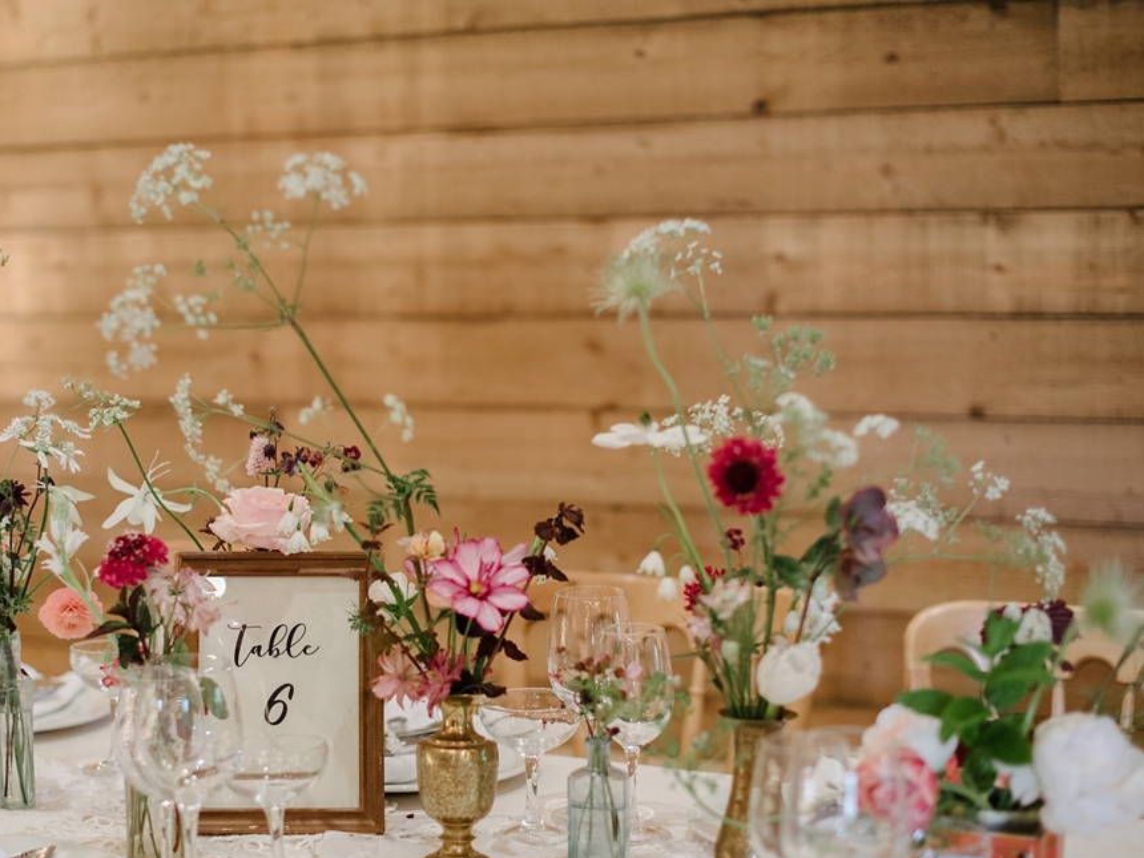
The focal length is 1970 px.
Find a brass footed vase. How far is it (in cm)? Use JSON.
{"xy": [738, 825], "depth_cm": 148.0}
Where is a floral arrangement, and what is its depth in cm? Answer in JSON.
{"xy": [298, 464], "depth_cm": 165.9}
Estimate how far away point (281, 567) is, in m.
1.680
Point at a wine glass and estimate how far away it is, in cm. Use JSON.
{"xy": [185, 772], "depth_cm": 146.8}
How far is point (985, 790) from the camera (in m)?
1.395
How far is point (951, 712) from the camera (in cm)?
139.0
